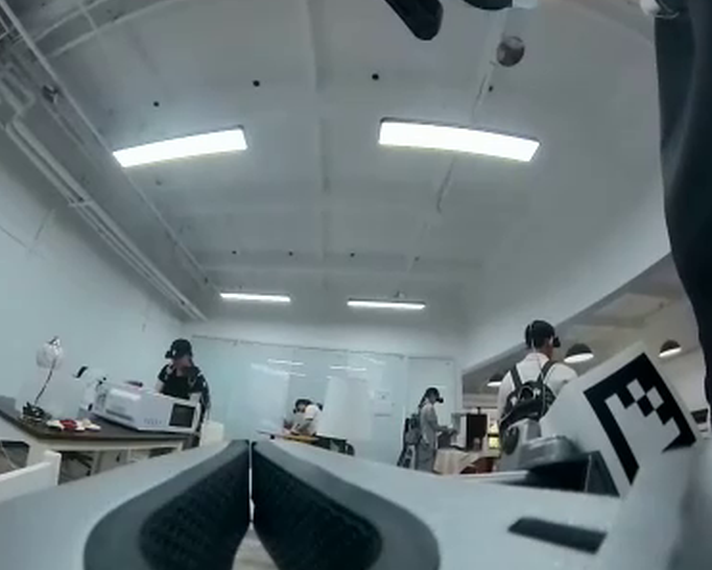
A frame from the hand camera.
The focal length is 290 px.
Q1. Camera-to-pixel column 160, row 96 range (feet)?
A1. 7.0

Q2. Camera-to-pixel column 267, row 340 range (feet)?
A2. 17.7

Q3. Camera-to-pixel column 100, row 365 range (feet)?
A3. 9.2

